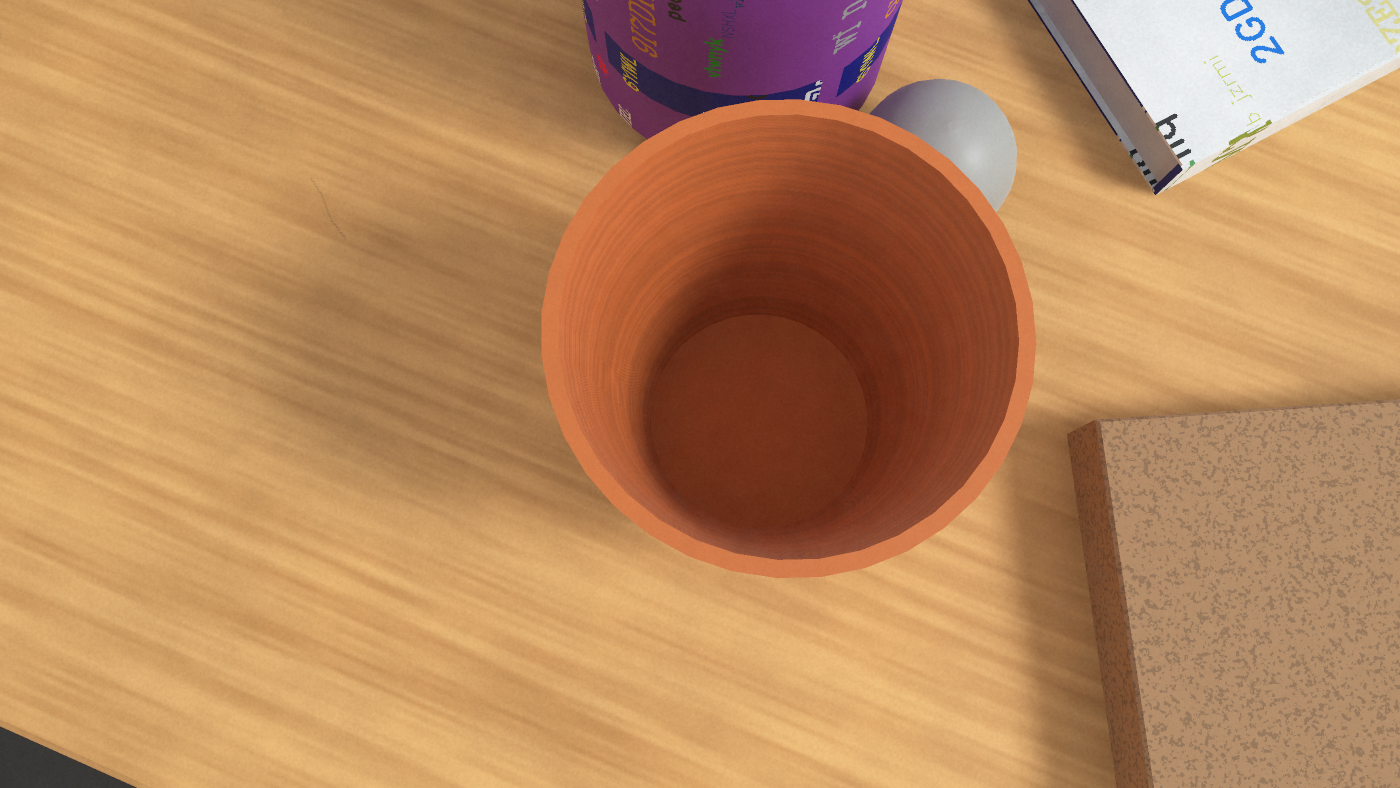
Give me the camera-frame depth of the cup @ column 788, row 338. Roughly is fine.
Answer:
about 280 millimetres
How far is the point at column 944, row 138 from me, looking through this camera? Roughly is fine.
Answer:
about 253 millimetres
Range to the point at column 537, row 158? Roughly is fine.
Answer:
about 294 millimetres
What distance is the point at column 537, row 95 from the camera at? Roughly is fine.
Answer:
about 297 millimetres
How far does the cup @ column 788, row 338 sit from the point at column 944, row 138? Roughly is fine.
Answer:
about 62 millimetres
